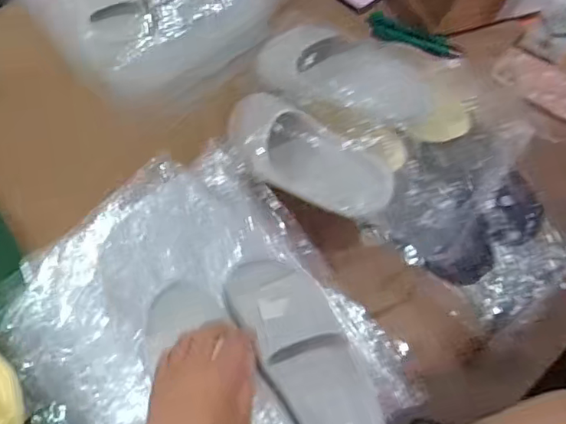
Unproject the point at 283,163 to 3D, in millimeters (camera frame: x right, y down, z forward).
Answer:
(-3, -64, 706)

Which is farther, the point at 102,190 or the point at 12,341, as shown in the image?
the point at 102,190

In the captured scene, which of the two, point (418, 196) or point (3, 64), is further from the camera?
point (3, 64)

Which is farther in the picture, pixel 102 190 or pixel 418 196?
pixel 102 190

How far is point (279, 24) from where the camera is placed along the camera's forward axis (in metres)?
0.817

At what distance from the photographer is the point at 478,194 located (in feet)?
2.176

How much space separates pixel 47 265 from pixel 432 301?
18.80 inches

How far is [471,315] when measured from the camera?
69.9cm

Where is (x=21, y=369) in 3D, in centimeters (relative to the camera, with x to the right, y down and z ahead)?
(-30.6, 18.1, 64.0)

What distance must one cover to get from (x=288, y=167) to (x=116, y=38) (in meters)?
0.331

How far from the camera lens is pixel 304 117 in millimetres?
701

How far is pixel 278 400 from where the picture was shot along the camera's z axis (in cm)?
64.3

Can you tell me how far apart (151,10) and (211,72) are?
13.6 cm

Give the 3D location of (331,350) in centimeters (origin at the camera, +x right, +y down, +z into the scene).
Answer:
(4.8, 14.7, 64.7)

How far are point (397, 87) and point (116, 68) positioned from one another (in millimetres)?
395

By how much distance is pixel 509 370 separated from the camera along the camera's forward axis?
69.1 cm

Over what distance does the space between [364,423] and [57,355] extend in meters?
0.352

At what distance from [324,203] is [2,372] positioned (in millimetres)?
409

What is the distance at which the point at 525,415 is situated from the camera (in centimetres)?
36.1

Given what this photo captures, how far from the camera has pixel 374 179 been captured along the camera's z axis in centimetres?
66.8

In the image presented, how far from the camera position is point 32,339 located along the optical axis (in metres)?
0.651
